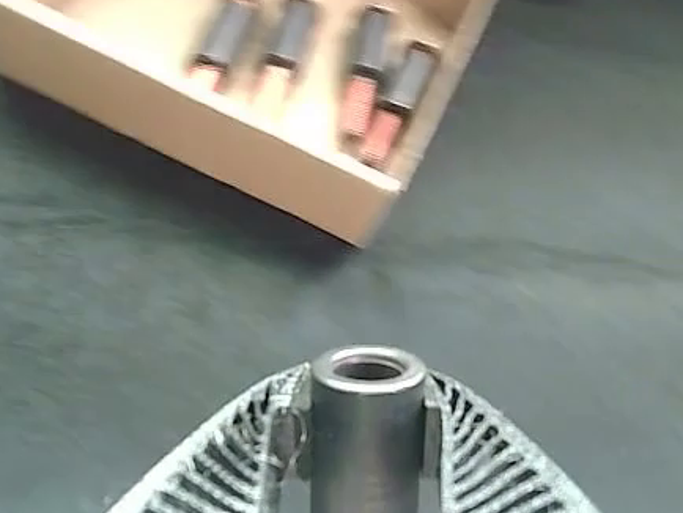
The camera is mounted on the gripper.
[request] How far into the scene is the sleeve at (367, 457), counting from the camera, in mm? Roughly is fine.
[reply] The sleeve at (367, 457) sits about 120mm away.
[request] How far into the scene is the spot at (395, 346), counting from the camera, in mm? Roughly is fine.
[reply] The spot at (395, 346) sits about 276mm away.
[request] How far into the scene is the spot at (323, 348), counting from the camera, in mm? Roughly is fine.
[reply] The spot at (323, 348) sits about 267mm away.
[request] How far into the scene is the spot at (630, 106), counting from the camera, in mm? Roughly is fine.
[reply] The spot at (630, 106) sits about 394mm away.
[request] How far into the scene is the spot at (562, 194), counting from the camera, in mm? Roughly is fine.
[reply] The spot at (562, 194) sits about 343mm away.
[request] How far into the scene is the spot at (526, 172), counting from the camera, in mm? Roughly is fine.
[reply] The spot at (526, 172) sits about 343mm away.
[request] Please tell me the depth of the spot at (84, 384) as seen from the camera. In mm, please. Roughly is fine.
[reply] The depth is 237mm.
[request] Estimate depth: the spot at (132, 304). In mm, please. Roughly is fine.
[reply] Close to 255mm.
